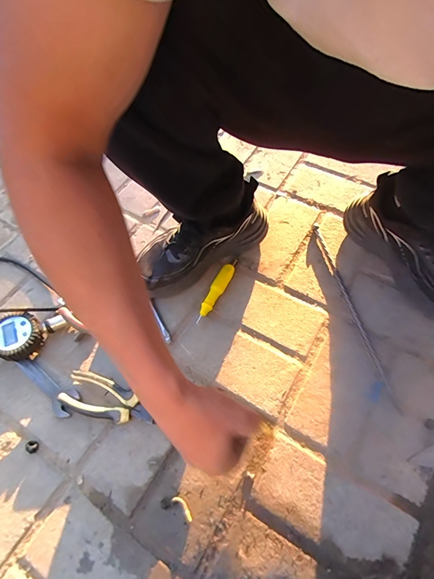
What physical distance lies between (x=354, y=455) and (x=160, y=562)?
0.27 metres

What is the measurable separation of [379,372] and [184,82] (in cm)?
44.4

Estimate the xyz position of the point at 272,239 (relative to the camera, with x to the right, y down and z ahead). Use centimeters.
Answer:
(10.2, -9.2, 60.6)

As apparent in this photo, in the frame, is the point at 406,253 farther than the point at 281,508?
Yes

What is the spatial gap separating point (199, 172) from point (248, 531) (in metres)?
0.44

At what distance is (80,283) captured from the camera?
0.26 metres

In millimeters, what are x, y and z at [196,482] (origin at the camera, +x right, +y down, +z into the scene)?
(-26, 249, 424)

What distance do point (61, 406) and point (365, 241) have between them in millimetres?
551

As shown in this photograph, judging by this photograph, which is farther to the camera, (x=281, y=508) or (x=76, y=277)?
(x=281, y=508)

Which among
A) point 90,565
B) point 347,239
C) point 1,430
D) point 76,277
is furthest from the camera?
point 347,239

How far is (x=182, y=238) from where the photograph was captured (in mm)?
514

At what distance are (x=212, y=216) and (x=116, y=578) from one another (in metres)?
0.46

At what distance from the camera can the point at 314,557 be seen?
1.261 feet

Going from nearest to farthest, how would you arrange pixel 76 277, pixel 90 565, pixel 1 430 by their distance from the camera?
pixel 76 277 → pixel 90 565 → pixel 1 430

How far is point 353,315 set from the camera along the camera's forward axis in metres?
0.52

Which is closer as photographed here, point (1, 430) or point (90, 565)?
point (90, 565)

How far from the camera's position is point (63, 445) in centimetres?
45.6

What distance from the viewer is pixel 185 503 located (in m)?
0.41

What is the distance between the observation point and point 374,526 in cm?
39.3

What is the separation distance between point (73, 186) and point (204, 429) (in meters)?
0.22

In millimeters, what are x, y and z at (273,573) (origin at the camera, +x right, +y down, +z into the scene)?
(65, 325, 378)

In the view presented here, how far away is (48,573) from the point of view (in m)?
0.39

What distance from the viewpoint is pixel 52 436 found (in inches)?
18.19
